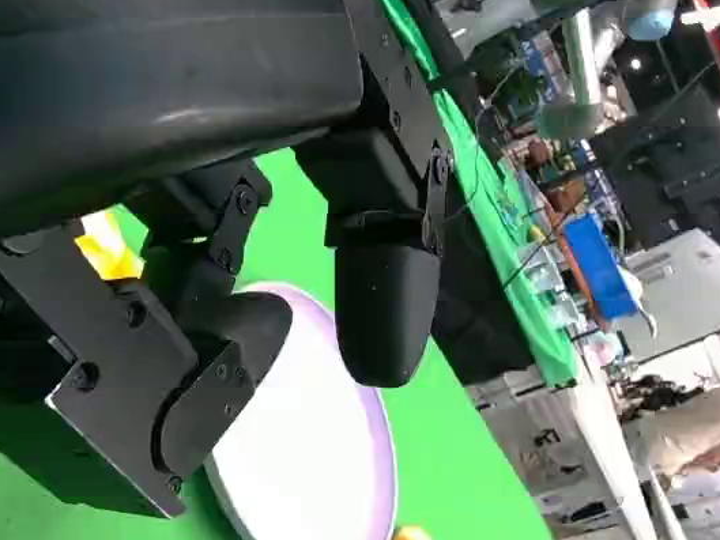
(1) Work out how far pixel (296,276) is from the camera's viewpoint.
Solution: 0.46 meters
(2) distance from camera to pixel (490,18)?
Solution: 1.43 meters
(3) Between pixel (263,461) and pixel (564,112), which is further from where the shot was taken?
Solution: Pixel (564,112)
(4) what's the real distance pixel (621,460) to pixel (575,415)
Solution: 0.40 meters
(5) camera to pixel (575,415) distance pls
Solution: 1.20 meters
